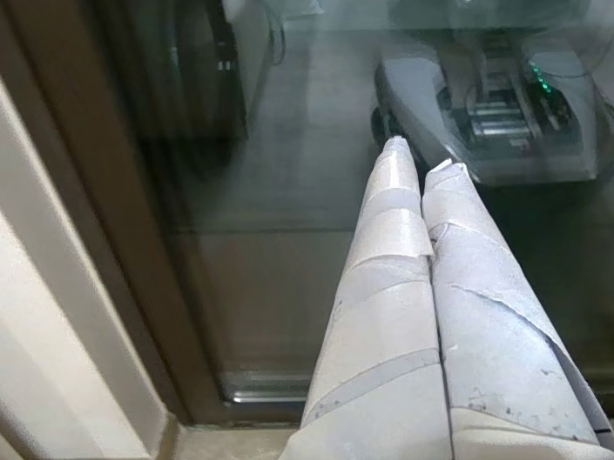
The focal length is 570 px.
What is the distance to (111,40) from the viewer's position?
552mm

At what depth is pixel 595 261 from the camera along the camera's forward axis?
76.6cm

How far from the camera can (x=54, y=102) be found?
23.27 inches

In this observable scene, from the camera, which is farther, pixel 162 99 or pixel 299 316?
pixel 299 316

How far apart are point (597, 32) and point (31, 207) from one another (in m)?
0.613

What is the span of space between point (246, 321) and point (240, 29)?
0.462 metres

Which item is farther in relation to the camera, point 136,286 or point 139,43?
point 136,286

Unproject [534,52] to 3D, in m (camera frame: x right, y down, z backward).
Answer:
(0.235, -0.184, -0.558)

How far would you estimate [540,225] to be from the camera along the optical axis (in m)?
0.725

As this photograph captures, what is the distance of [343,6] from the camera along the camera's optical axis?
538mm

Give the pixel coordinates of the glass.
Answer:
(266, 270)

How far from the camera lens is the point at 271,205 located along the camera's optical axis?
0.712 metres

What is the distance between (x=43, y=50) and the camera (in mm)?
551

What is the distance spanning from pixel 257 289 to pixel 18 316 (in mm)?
294

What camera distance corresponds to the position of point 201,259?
30.44 inches

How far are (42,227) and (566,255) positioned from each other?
66.3 centimetres

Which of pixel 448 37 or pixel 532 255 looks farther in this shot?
pixel 532 255

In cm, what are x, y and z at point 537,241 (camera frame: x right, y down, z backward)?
(31.8, 1.6, -74.6)
